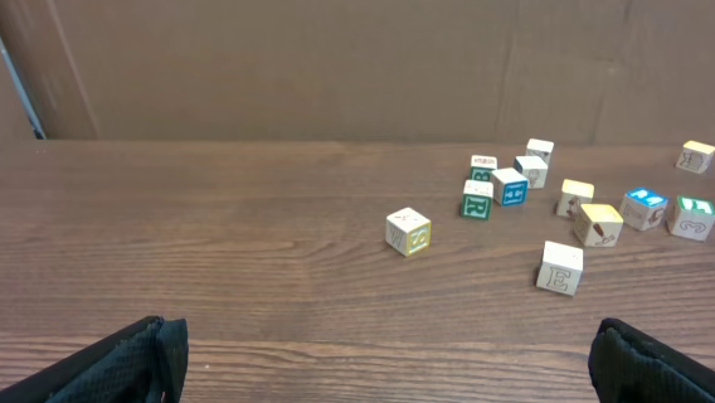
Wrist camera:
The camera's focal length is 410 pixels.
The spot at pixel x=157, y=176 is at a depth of 21.2 inches.
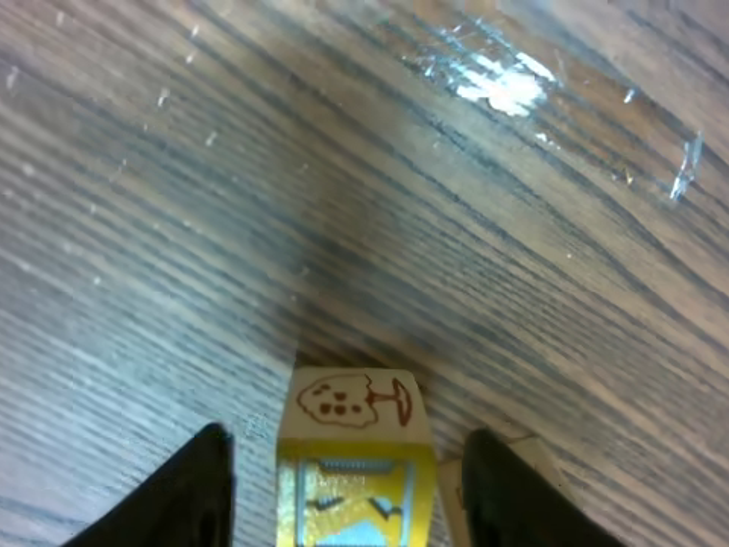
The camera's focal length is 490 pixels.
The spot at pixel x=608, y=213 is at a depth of 4.5 inches.
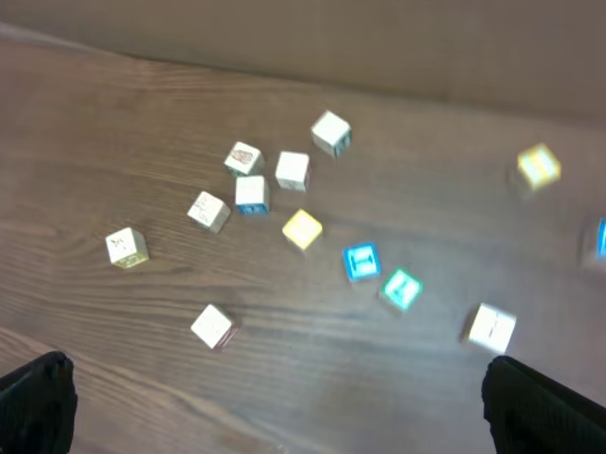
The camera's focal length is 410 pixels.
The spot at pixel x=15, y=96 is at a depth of 22.2 inches.
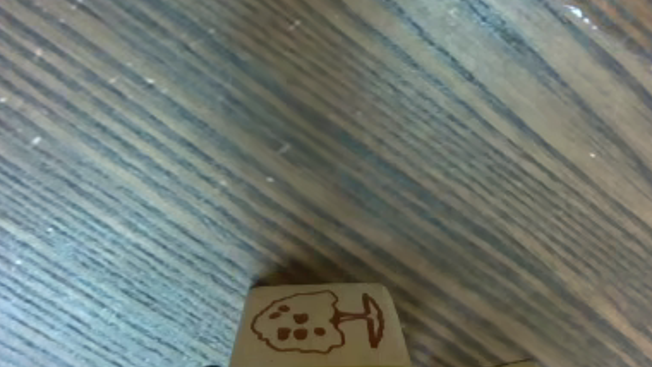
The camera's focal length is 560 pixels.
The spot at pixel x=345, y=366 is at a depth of 3.5 inches.
